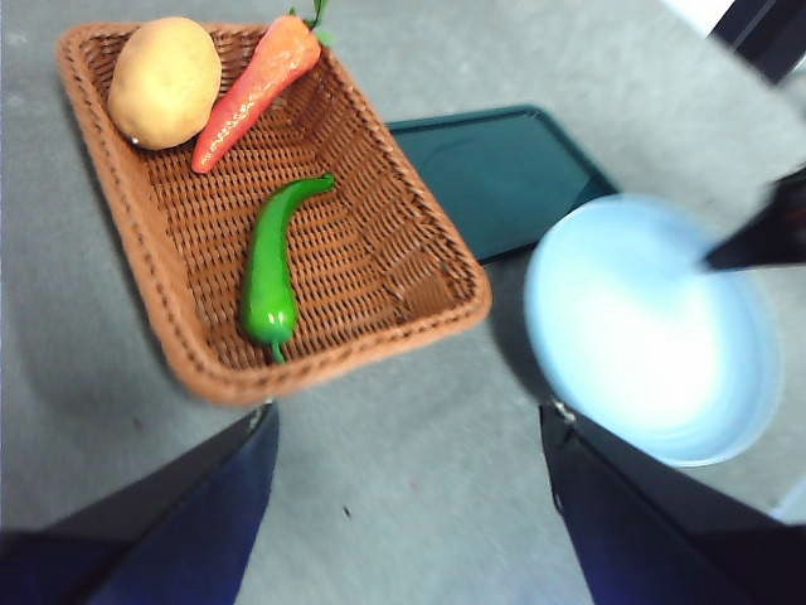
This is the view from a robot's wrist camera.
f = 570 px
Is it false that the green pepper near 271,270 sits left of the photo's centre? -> no
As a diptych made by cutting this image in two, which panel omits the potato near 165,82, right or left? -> right
